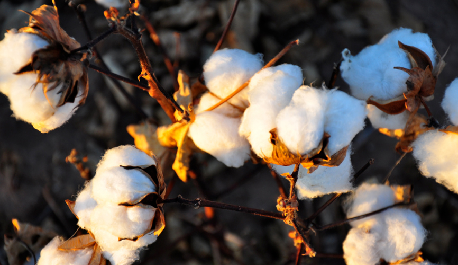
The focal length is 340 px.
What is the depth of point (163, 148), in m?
0.27
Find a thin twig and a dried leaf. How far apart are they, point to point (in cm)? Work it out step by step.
Thin twig: at (222, 205), depth ≈ 18.8 cm
Dried leaf: at (78, 243), depth ≈ 21.1 cm
Difference in the image plane ≈ 9.4 cm
Depth difference = 21.1 - 18.8 = 2.3 cm
Total distance = √(difference in the image plane² + depth difference²) = √(9.4² + 2.3²) = 9.7 cm
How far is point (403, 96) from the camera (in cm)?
20.9
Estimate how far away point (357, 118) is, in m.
0.18
